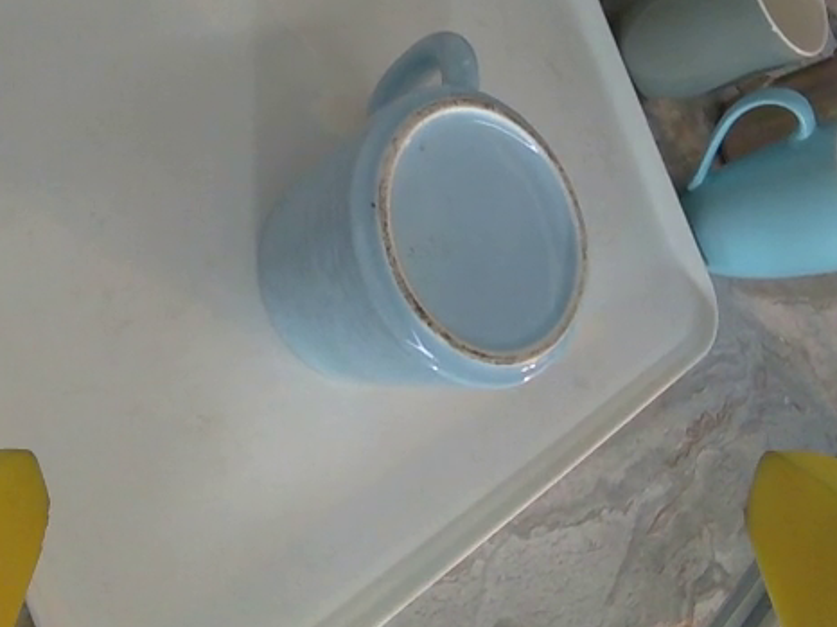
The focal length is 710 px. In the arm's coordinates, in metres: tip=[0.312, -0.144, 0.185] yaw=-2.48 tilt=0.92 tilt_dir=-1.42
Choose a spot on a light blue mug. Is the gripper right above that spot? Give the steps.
Light blue mug: pixel (422, 254)
Going straight down, the gripper lands at: (119, 471)
Gap right in the image ≈ 0.066 m
Gap up in the image ≈ 0.063 m
Image right, in the arm's axes = (cos(yaw), sin(yaw)) = (cos(-2.48), sin(-2.48)) = (-0.789, -0.614)
Image up, in the arm's axes = (-sin(yaw), cos(yaw)) = (0.614, -0.789)
Move = gap right × image right + gap up × image up = 0.066 × (-0.789, -0.614) + 0.063 × (0.614, -0.789) = (-0.013, -0.090) m
Goal = tip + move = (0.312, -0.144) + (-0.013, -0.090) = (0.299, -0.234) m
Distance to move = √((-0.013)² + (-0.090)²) = 0.091 m
Lined up (within 0.02 m)? 0.091 ≥ 0.02, so no
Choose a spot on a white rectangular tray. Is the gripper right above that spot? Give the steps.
White rectangular tray: pixel (79, 126)
Going straight down, the gripper lands at: (119, 471)
Gap right in the image ≈ -0.028 m
Gap up in the image ≈ 0.116 m
Image right, in the arm's axes = (cos(yaw), sin(yaw)) = (cos(-2.48), sin(-2.48)) = (-0.789, -0.614)
Image up, in the arm's axes = (-sin(yaw), cos(yaw)) = (0.614, -0.789)
Move = gap right × image right + gap up × image up = -0.028 × (-0.789, -0.614) + 0.116 × (0.614, -0.789) = (0.093, -0.074) m
Goal = tip + move = (0.312, -0.144) + (0.093, -0.074) = (0.405, -0.218) m
Distance to move = √(0.093² + (-0.074)²) = 0.119 m
Lined up (within 0.02 m)? 0.119 ≥ 0.02, so no
